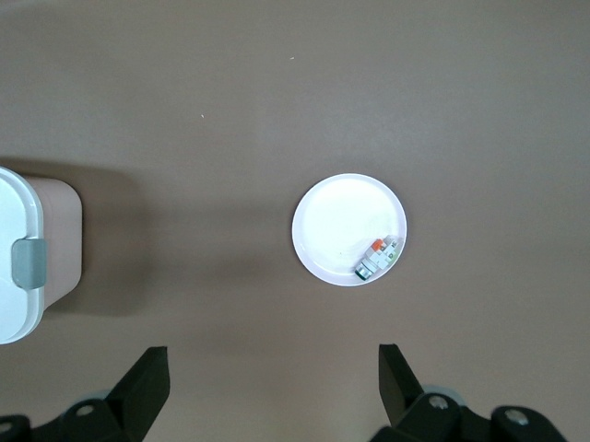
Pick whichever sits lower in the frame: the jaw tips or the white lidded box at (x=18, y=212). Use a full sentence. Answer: The jaw tips are lower in the frame.
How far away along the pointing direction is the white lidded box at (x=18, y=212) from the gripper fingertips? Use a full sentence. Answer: Moving straight along its axis, the tool tip reaches the level of the white lidded box at (x=18, y=212) after 28.6 centimeters.
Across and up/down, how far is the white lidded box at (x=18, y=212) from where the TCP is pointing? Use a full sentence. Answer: The alignment correction needed for the white lidded box at (x=18, y=212) in the tool frame is 33.3 centimeters to the left and 4.0 centimeters up.
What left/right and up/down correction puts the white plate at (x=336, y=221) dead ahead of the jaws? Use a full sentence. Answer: Along its own axes, the gripper should go toward the white plate at (x=336, y=221) by 7.9 centimeters to the right and 1.2 centimeters up.
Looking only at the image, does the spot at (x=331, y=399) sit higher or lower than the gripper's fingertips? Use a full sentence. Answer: In the image, the spot at (x=331, y=399) appears lower than the gripper's fingertips.
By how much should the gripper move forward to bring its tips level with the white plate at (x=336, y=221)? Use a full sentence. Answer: Only counting the approach direction, the white plate at (x=336, y=221) is forward of the fingertip plane by 42.8 centimeters.
